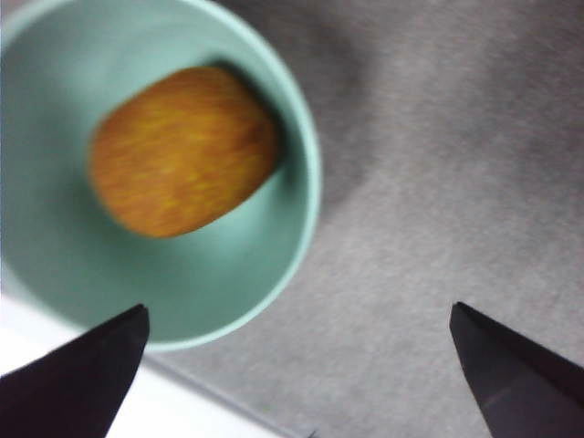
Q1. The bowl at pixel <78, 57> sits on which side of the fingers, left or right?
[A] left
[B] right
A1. A

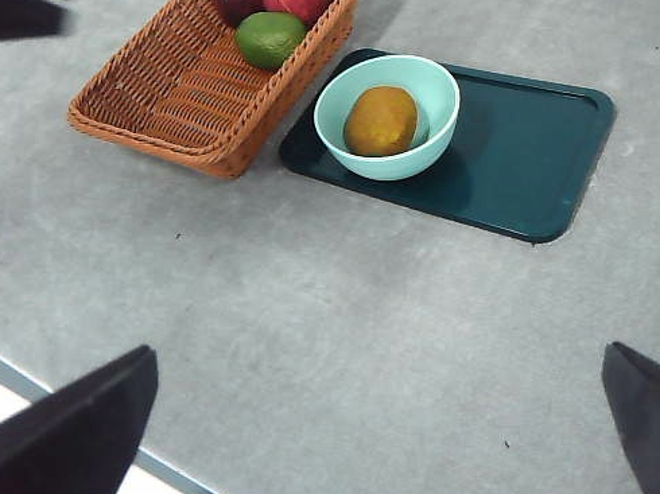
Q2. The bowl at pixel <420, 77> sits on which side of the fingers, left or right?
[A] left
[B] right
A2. B

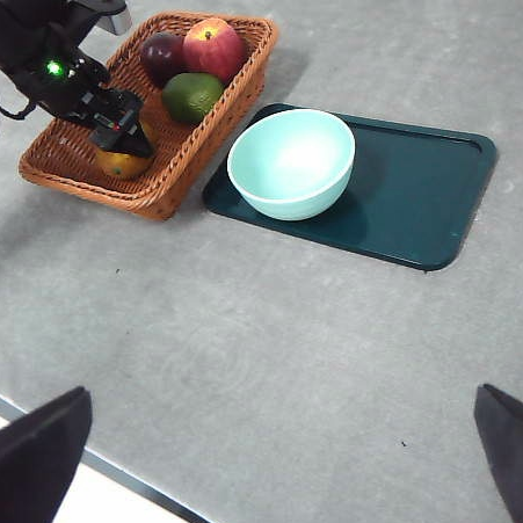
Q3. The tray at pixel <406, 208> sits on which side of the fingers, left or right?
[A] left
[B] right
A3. B

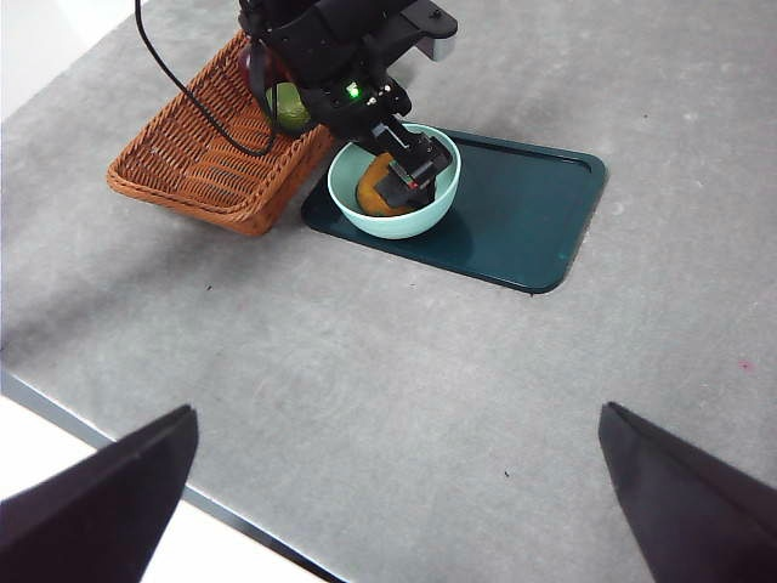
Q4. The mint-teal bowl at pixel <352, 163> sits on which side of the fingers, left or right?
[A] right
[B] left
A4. B

